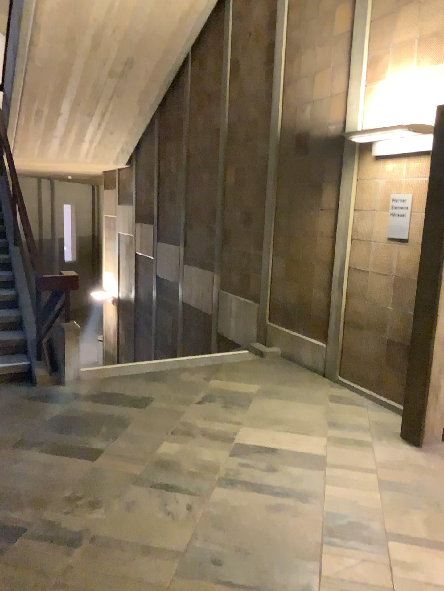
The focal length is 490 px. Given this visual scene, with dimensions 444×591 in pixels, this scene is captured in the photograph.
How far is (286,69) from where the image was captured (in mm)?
4906

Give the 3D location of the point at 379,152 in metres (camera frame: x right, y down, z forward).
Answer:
(1.26, -1.09, 3.94)

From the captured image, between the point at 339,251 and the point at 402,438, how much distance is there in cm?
172

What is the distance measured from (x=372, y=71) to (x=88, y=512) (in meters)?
3.77

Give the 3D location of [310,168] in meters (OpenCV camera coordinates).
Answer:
(0.86, -1.17, 4.77)

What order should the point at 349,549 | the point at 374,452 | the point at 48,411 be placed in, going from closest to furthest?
the point at 349,549 → the point at 374,452 → the point at 48,411

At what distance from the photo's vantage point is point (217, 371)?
15.2ft

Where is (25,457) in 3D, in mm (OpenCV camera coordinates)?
(-1175, 1011, 2957)

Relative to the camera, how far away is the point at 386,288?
399cm

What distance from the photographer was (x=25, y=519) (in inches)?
94.2

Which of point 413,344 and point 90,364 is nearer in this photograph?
point 413,344

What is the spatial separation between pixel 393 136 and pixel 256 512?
2889mm

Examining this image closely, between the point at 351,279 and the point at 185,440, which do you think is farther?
the point at 351,279

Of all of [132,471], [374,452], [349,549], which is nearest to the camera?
[349,549]

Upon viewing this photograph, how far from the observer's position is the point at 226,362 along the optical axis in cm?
494

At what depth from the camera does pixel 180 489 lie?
106 inches

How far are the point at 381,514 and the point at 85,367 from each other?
302 cm

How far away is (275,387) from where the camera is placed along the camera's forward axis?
4289 millimetres

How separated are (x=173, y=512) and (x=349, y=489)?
999 millimetres

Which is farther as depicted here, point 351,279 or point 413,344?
point 351,279

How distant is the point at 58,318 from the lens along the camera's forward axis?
427cm

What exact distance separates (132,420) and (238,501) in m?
1.18

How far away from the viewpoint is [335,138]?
442cm
